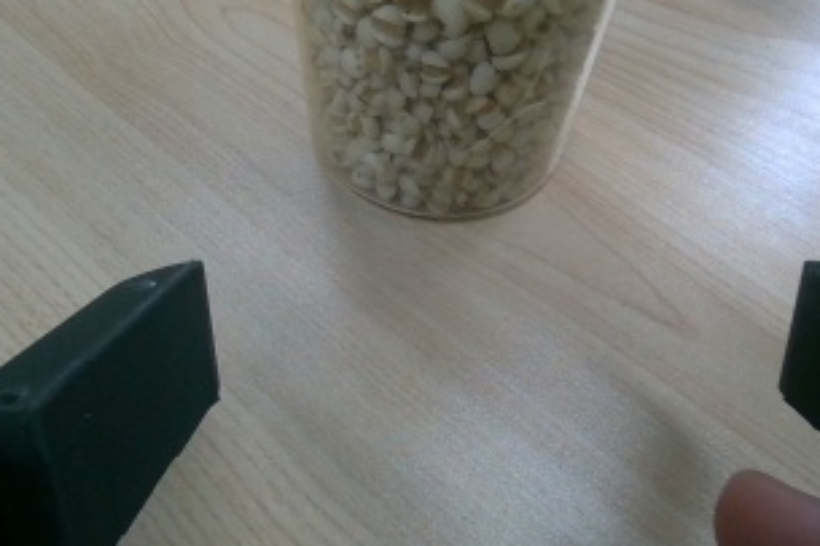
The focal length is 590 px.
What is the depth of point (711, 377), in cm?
12.9
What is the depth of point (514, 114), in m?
0.122
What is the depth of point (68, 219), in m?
0.139
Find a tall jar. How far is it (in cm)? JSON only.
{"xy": [455, 6], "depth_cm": 10.1}
